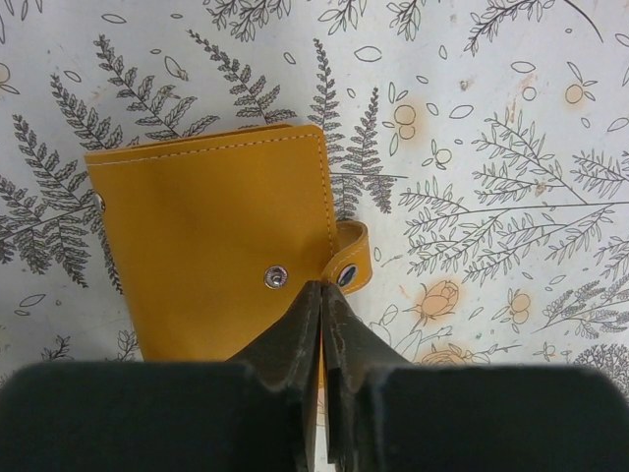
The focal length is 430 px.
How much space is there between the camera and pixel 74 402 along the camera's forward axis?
3.2 centimetres

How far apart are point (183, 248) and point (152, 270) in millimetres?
13

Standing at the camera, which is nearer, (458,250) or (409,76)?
(409,76)

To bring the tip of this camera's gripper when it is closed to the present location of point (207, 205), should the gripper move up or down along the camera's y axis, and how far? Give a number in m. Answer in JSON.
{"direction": "up", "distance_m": 0.030}

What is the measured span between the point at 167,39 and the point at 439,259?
137 millimetres

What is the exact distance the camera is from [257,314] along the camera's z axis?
156 mm

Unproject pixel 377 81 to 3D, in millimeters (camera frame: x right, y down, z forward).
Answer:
(24, -59, 161)

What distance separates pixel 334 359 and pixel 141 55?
120mm

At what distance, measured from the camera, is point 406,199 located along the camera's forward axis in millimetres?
176

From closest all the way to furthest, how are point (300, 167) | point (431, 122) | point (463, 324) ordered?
point (300, 167) < point (431, 122) < point (463, 324)

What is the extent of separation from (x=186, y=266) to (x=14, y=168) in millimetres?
66

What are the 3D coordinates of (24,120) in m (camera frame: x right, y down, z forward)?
(-0.095, -0.038, 0.140)

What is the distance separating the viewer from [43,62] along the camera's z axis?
0.449ft

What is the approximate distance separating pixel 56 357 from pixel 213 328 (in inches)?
2.59

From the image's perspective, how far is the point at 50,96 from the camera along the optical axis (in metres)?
0.140

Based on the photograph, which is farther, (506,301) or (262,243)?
(506,301)

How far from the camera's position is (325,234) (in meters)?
0.155

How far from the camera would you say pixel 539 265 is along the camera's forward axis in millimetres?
200

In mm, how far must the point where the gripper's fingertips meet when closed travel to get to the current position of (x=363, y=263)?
26

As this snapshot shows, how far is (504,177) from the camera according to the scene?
0.183 metres

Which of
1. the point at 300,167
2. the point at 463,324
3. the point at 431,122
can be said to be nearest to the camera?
the point at 300,167

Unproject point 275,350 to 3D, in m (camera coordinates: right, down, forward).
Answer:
(-0.008, 0.023, 0.086)

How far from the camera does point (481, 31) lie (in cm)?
16.4

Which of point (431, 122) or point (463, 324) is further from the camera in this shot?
point (463, 324)

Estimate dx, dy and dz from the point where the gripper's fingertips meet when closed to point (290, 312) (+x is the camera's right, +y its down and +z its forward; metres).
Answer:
(-0.009, 0.000, -0.036)

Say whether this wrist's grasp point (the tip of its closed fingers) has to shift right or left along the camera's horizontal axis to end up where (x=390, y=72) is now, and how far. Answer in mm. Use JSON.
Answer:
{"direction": "right", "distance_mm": 27}
